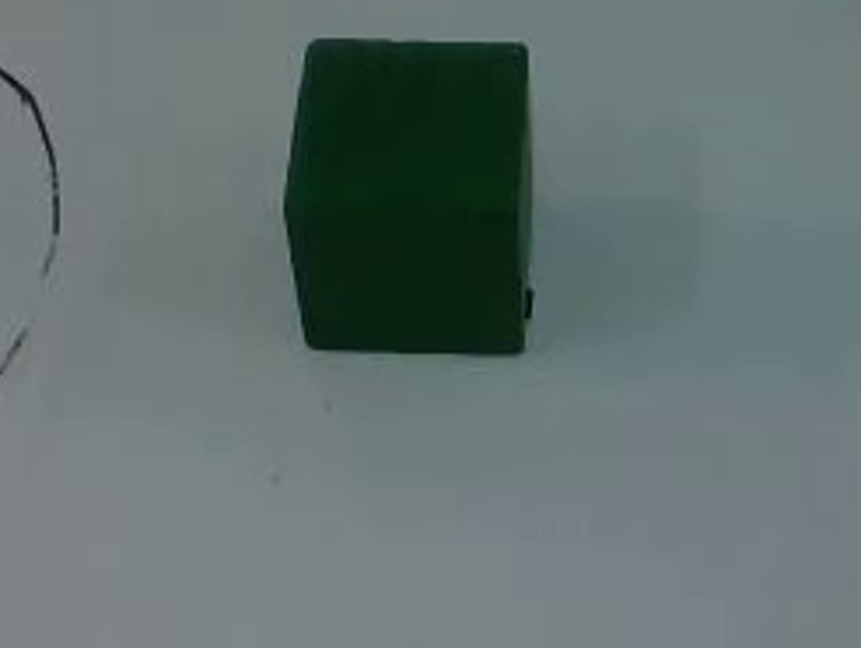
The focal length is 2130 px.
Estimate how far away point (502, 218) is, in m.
0.428
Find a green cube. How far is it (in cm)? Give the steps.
Position in the image: (407, 169)
Edges: (407, 43), (407, 352)
Apparent size = 352 - 43 = 309 px
Real size ≈ 6.7 cm
Distance = focal length × real size / apparent size = 2130 × 6.7 / 309 = 46.2 cm
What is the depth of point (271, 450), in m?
0.454
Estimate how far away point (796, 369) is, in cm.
46.4
